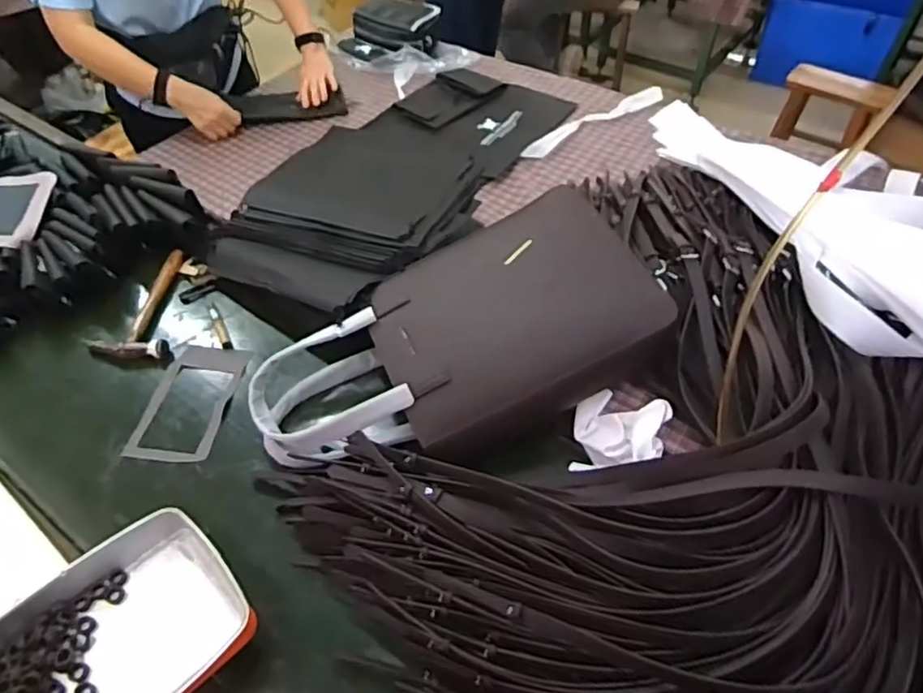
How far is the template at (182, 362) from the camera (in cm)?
94.1
